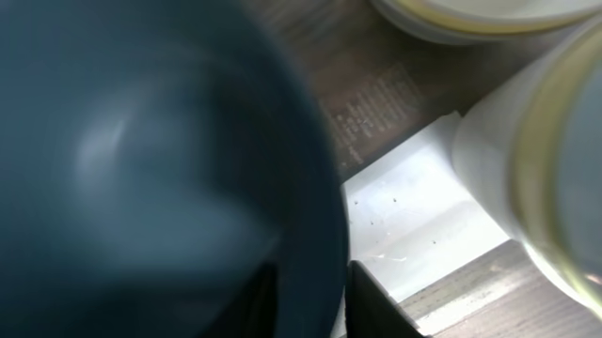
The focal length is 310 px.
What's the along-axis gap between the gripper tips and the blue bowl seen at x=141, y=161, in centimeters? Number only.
7.9
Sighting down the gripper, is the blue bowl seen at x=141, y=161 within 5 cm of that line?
nope
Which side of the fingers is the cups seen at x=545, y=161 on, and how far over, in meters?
0.057 to the right
